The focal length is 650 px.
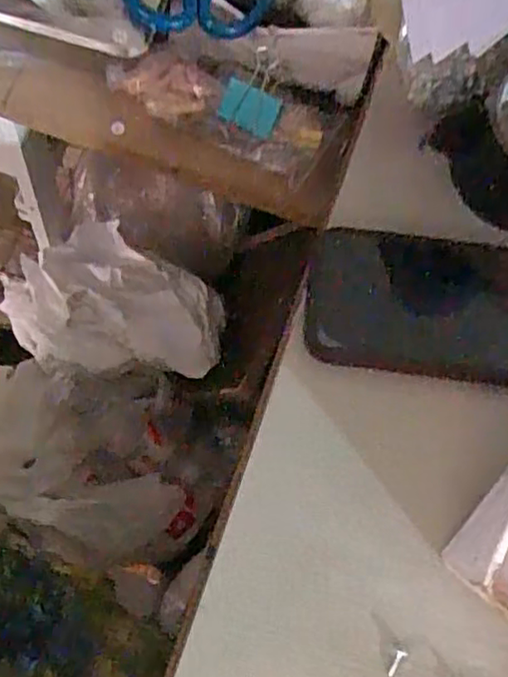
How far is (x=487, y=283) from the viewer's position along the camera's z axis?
1.460 feet

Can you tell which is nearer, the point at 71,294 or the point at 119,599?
the point at 119,599

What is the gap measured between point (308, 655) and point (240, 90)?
1.232 ft

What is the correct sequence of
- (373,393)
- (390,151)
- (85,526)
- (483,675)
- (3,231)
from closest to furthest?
(483,675) < (373,393) < (390,151) < (85,526) < (3,231)

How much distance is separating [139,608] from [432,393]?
0.962ft

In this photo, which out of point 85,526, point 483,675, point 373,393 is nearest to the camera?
point 483,675

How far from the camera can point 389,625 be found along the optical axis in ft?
1.07

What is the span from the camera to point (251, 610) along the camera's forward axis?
31.9 centimetres

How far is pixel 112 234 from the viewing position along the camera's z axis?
2.405ft

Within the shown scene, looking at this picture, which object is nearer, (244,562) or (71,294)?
(244,562)

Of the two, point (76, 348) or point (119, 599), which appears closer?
point (119, 599)

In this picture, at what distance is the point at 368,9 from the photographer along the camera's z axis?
479mm

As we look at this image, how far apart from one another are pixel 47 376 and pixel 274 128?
37.9cm

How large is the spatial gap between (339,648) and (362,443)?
0.11 m

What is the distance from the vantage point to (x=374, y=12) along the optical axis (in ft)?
1.57

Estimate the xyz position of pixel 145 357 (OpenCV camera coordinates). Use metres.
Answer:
(-0.118, 0.023, 0.694)

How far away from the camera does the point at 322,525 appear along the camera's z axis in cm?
34.5

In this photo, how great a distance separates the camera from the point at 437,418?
1.229ft

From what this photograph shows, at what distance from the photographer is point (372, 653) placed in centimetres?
32.0

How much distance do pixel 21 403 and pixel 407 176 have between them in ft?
1.48

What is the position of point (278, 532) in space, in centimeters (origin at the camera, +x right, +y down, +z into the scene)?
(1.3, 10.4, 33.9)

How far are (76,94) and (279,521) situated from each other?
1.196 feet

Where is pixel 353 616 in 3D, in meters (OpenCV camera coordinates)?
(0.051, 0.145, 0.327)
